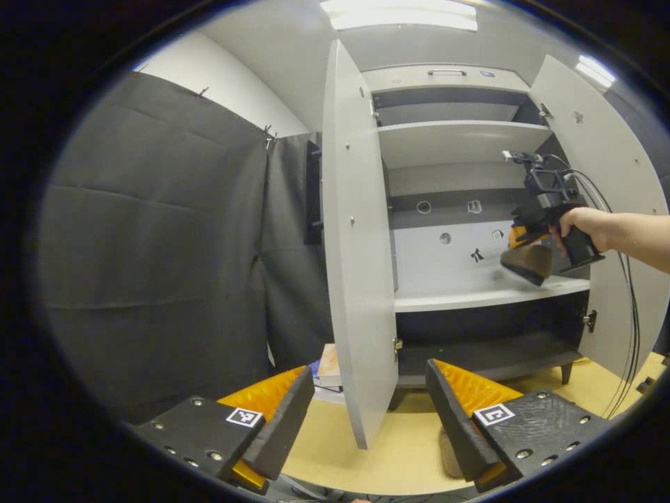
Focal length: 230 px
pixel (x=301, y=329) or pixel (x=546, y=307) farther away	pixel (x=301, y=329)
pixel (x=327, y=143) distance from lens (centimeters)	21.3
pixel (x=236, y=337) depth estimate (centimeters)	89.1
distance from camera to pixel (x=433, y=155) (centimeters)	58.1
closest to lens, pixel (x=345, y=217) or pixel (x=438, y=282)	pixel (x=345, y=217)
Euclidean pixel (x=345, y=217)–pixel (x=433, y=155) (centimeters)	55.1
